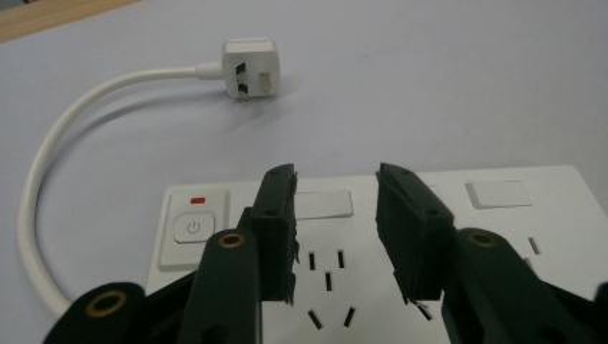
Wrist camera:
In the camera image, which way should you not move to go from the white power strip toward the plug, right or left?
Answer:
right
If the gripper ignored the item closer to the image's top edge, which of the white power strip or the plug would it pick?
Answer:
the white power strip
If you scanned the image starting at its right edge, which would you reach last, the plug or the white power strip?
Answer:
the plug
